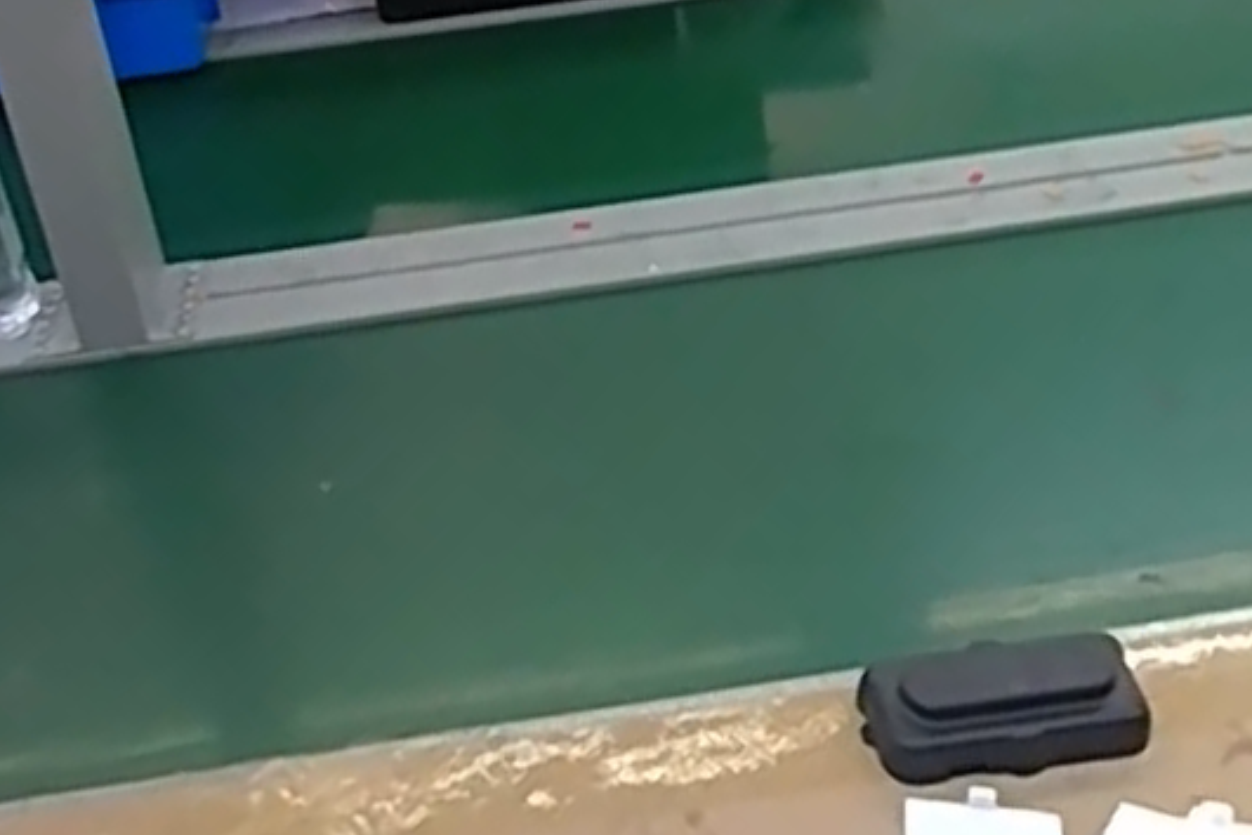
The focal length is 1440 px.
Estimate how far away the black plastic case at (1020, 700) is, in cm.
57.1
